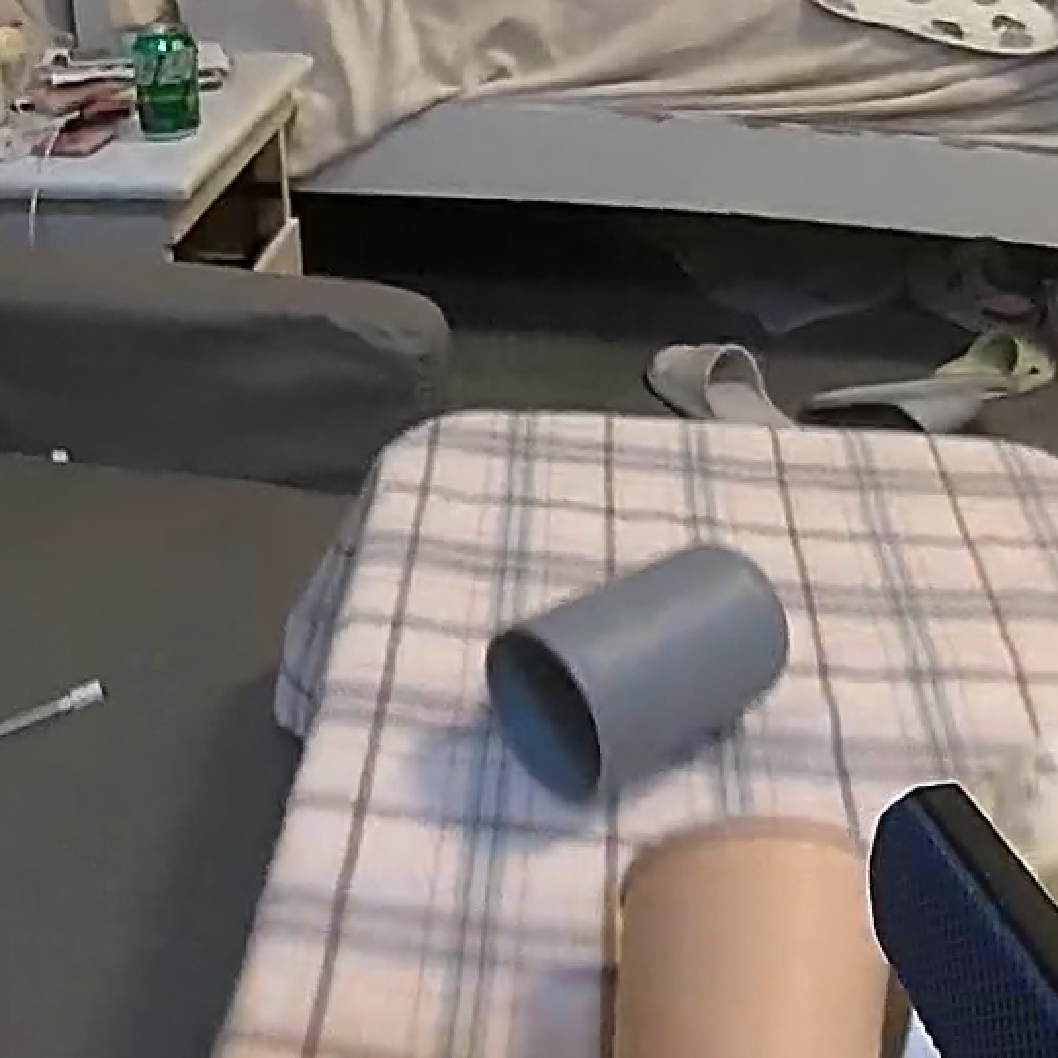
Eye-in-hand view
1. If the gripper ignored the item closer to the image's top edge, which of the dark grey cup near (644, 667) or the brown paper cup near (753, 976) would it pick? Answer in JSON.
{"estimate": "the brown paper cup"}
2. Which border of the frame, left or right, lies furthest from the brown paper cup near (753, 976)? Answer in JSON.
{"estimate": "left"}
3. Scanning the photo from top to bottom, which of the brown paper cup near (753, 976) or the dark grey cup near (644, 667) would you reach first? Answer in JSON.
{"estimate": "the dark grey cup"}
